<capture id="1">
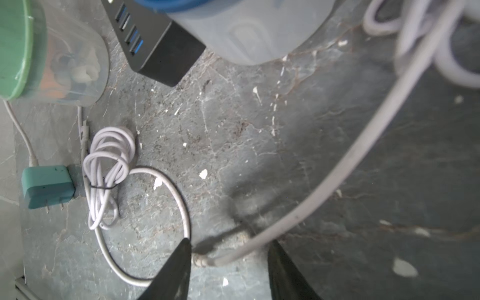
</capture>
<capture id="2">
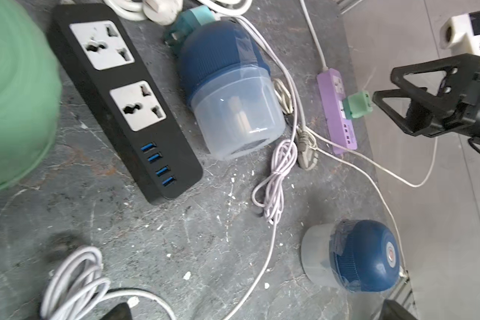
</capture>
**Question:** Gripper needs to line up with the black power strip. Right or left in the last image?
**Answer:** left

